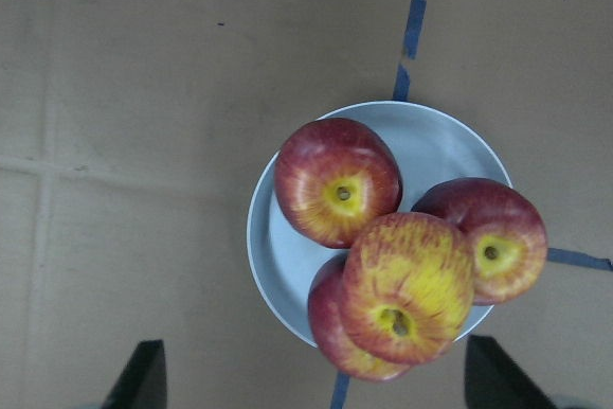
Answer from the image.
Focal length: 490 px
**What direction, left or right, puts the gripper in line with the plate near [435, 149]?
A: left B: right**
B

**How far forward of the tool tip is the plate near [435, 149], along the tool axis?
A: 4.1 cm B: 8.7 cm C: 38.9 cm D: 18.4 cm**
D

